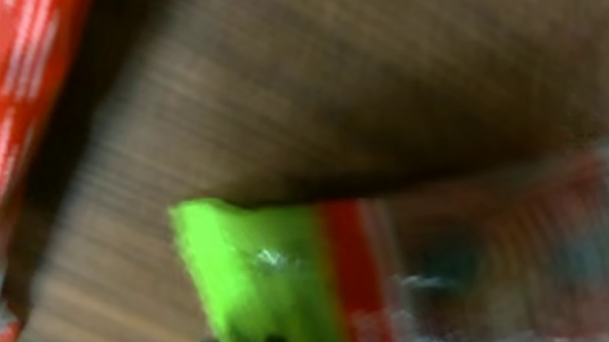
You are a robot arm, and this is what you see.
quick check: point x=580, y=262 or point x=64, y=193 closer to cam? point x=64, y=193
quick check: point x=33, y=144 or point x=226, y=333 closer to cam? point x=33, y=144
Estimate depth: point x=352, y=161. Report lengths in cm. approx. 9.6 centimeters
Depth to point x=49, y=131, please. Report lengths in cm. approx. 8.6 centimeters
